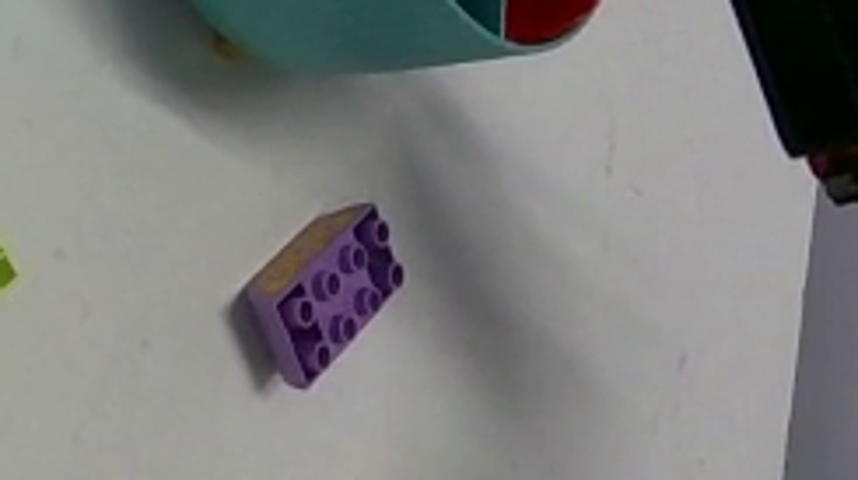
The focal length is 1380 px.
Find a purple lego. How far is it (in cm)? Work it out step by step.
Location: (330, 282)
Endpoints: (287, 249), (362, 323)
Size in the image = √((362 - 287)² + (323 - 249)²) = 105 px
Physical size ≈ 3.4 cm
Distance = focal length × physical size / size in the image = 1380 × 3.4 / 105 = 44.7 cm
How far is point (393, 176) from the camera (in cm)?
49.0
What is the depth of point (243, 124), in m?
0.427
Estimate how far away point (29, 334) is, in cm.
36.2
